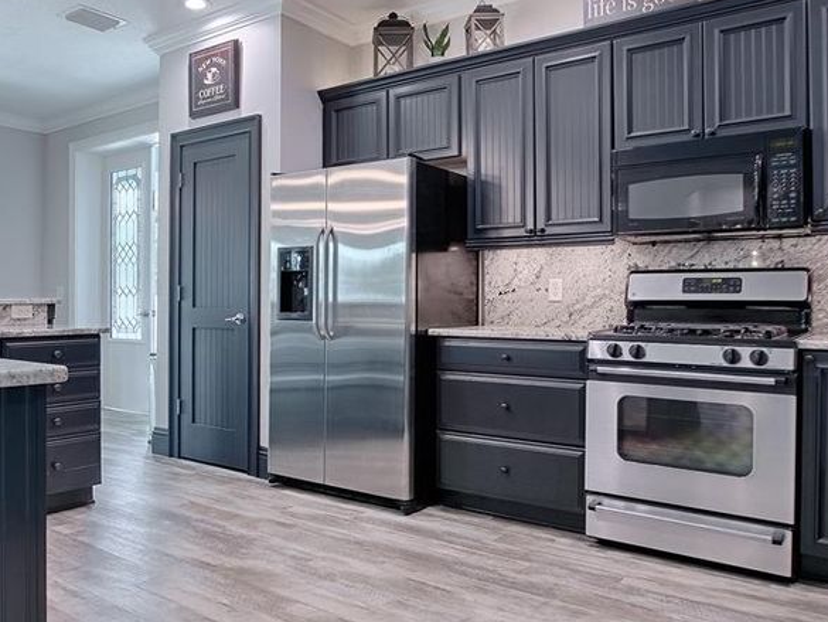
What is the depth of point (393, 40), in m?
4.36
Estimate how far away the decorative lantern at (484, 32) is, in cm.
399.2
